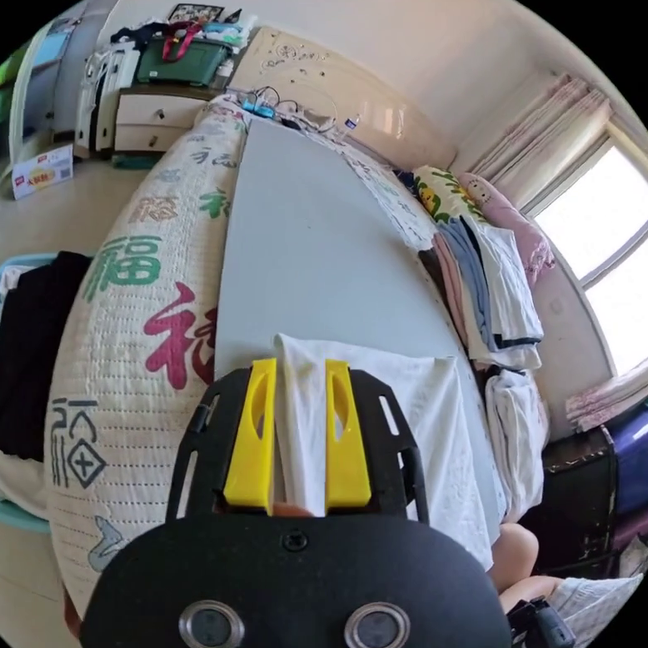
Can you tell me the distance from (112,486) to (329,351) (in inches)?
9.06

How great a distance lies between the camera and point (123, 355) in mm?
161

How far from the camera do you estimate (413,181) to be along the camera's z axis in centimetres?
163.1

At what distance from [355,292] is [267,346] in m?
0.194

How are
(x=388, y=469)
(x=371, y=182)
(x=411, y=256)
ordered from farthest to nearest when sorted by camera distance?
(x=371, y=182) > (x=411, y=256) > (x=388, y=469)

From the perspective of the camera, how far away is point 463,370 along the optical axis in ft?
1.553

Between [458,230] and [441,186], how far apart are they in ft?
3.800

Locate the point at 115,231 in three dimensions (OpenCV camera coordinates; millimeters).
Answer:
(-299, -151, 244)

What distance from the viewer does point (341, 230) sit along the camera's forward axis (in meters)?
0.485

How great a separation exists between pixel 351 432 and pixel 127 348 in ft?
0.692

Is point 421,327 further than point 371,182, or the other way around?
point 371,182

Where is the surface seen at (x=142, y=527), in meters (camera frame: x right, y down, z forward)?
(-0.133, 0.146, 0.092)

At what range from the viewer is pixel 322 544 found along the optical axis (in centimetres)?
3.8

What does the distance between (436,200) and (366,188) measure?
859 mm

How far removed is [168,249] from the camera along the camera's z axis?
0.255 metres

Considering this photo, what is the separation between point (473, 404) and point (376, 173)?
1434 millimetres

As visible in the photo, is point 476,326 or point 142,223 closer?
point 142,223

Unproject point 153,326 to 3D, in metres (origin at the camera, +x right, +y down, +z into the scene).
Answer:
(-0.167, -0.003, 0.192)

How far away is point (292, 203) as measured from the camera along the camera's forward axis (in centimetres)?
44.9

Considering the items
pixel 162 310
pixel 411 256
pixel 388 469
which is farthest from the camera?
pixel 411 256

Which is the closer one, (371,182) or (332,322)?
(332,322)

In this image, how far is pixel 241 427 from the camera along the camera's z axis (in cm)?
7.5

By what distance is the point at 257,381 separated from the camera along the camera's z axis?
9.7 centimetres
